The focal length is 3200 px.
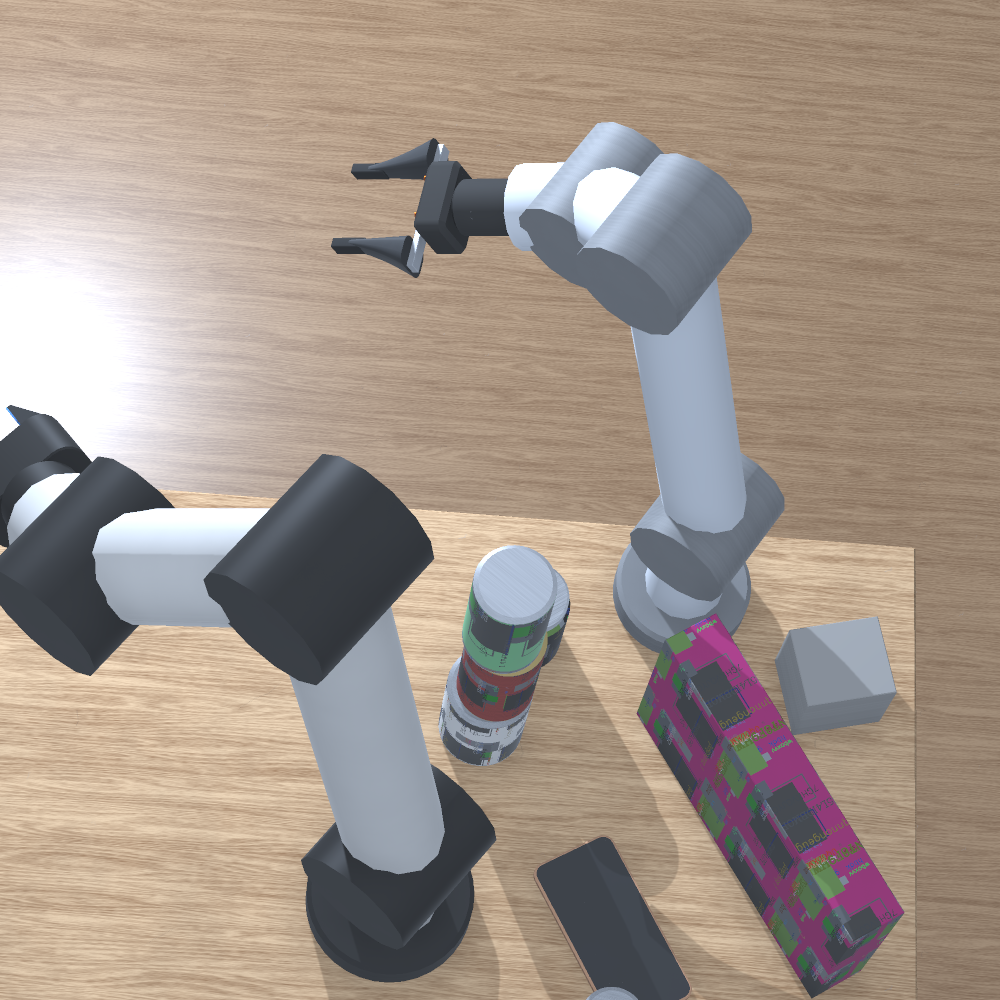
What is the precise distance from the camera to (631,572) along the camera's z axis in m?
2.84

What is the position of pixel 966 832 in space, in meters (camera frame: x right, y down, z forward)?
(0.512, 0.365, 3.514)

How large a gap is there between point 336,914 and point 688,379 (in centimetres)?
57.2

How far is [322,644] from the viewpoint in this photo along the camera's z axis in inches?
84.88

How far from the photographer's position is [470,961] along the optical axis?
2.73 m

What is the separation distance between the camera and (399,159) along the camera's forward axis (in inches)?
104.63

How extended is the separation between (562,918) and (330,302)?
1.15 meters

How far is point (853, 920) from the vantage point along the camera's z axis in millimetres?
2573

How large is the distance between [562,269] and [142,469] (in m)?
1.12

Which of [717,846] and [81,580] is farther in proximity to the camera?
[717,846]

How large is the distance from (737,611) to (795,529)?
81.5 cm

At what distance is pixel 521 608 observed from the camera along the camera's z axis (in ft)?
8.12

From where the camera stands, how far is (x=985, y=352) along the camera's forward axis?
374.6cm

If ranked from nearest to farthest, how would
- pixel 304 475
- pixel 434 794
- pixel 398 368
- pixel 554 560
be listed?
pixel 304 475 → pixel 434 794 → pixel 554 560 → pixel 398 368

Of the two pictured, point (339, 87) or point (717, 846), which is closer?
point (717, 846)

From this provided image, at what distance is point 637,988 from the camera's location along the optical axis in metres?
2.72

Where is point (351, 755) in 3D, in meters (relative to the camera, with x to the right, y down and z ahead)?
(-0.110, 0.189, 2.362)
